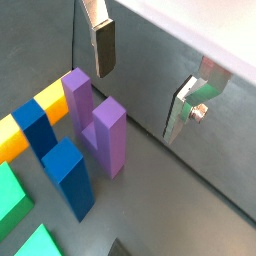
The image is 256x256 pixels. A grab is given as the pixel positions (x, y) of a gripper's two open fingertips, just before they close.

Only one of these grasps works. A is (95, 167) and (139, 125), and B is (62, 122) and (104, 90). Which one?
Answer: B

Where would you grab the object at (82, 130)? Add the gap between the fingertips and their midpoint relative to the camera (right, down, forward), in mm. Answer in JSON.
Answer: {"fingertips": [[64, 126], [107, 93]], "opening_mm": 78, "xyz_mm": [-56, -23, 236]}

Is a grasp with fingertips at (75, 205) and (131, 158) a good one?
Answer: No

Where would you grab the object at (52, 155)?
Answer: [[55, 206], [80, 151]]

